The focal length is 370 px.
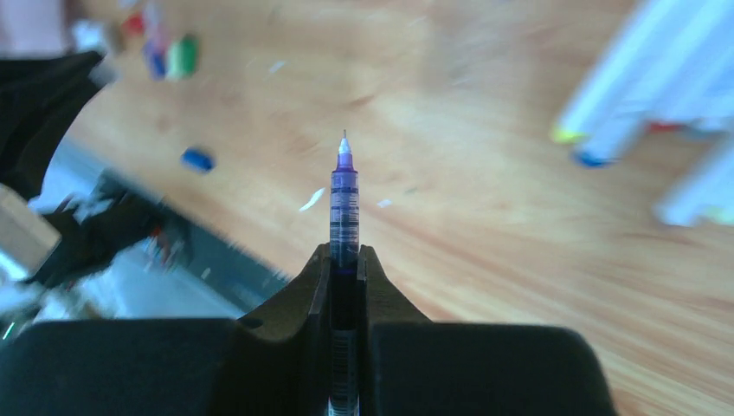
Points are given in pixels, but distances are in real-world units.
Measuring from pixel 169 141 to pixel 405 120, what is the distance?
0.293 metres

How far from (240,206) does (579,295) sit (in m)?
0.302

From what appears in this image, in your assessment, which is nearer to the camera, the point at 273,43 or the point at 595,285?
the point at 595,285

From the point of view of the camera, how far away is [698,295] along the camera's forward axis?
0.179 meters

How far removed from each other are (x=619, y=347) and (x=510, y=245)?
8.3 centimetres

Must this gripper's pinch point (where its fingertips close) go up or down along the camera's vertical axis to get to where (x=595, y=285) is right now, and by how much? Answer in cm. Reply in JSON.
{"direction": "down", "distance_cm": 2.5}

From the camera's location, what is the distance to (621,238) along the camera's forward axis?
0.187 m

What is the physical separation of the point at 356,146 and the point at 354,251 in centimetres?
14.5

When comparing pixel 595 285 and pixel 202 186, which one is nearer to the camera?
pixel 595 285

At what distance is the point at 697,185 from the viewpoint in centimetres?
15.6

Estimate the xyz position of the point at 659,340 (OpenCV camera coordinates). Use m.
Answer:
(0.159, 0.072, 0.199)

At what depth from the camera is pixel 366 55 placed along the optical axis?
0.223 metres

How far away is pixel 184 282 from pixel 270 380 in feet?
1.870

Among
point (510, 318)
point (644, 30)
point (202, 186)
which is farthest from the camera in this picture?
point (202, 186)

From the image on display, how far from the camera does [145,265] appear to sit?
24.10 inches

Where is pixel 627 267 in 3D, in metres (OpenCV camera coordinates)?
(0.137, 0.032, 0.191)

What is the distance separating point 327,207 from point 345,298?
20.5cm

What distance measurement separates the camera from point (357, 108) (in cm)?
24.4

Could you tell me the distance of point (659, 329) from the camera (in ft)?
0.643

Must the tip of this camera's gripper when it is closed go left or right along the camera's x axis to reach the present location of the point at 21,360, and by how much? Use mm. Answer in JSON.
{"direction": "left", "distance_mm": 23}

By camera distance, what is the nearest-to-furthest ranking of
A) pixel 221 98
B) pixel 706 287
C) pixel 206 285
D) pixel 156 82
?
pixel 706 287 → pixel 221 98 → pixel 156 82 → pixel 206 285

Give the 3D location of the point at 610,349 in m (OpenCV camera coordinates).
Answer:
(0.145, 0.085, 0.217)

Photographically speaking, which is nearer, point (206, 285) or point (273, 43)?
point (273, 43)

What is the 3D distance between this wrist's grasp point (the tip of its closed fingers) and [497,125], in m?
0.110

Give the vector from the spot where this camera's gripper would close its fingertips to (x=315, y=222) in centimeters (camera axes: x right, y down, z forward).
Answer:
(-3.5, -0.5, 17.1)

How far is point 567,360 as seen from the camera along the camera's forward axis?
3.1 centimetres

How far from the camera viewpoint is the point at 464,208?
0.231m
